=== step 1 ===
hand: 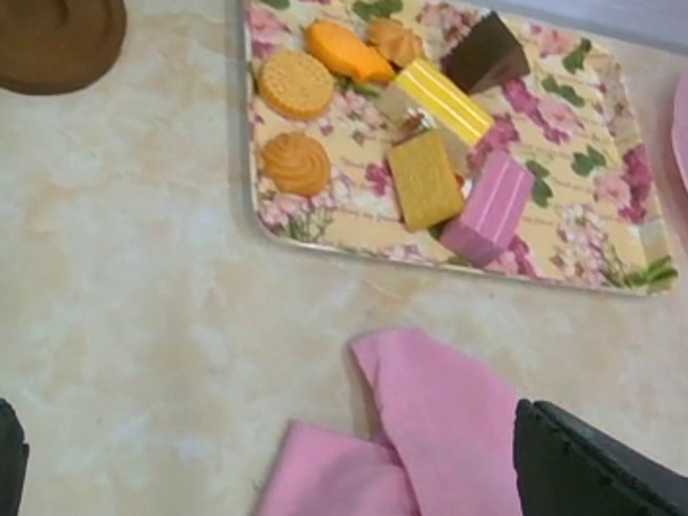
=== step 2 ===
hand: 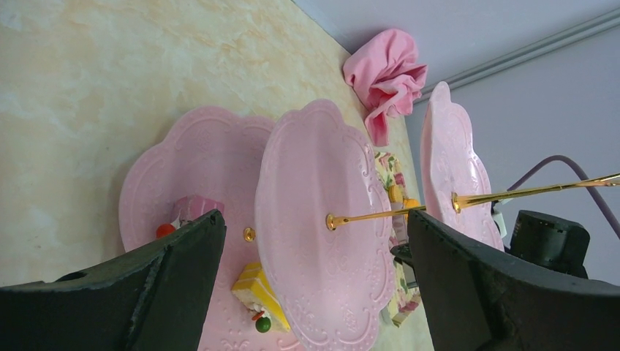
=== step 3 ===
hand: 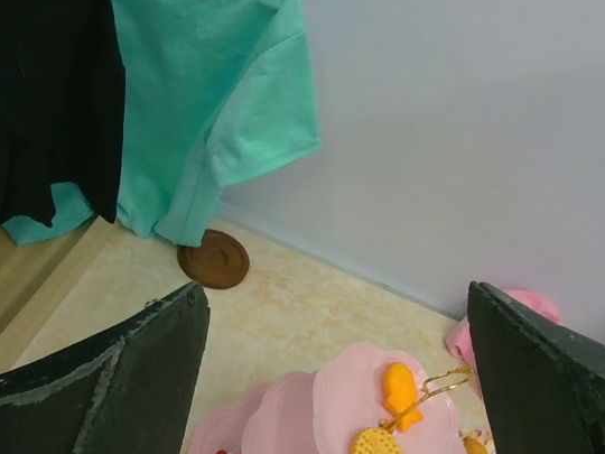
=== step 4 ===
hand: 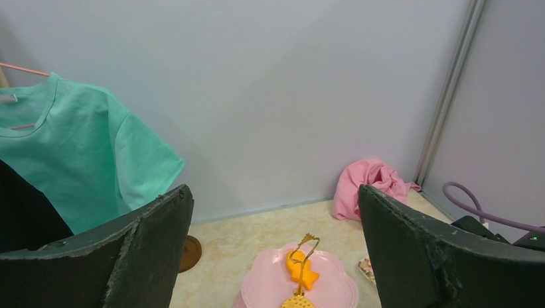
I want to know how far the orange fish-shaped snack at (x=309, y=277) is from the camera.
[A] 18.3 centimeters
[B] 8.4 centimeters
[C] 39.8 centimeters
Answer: [C] 39.8 centimeters
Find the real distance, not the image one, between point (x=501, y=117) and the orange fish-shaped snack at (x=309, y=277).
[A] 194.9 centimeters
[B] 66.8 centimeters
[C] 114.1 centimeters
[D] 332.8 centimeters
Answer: [B] 66.8 centimeters
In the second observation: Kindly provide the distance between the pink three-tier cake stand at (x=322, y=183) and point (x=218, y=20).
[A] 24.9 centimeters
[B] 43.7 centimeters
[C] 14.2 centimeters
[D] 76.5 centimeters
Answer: [A] 24.9 centimeters
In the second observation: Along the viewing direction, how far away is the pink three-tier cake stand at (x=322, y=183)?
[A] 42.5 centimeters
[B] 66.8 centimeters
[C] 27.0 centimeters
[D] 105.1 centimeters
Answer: [C] 27.0 centimeters
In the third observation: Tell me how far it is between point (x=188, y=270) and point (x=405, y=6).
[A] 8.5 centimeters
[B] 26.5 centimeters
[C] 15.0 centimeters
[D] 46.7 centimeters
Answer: [D] 46.7 centimeters
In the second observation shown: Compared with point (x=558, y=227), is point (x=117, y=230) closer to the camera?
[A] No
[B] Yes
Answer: [B] Yes
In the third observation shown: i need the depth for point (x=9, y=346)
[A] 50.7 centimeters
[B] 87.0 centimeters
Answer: [A] 50.7 centimeters
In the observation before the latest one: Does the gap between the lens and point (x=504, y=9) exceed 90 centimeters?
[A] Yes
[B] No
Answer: [B] No
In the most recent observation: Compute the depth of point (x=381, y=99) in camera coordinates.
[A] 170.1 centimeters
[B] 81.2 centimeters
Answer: [B] 81.2 centimeters
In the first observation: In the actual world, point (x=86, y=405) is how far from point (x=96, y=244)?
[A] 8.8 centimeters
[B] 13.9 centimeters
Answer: [A] 8.8 centimeters
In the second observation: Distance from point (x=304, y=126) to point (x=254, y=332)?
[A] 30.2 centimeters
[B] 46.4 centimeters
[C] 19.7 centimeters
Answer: [C] 19.7 centimeters
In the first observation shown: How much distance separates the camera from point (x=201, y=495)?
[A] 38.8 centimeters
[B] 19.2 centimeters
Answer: [A] 38.8 centimeters
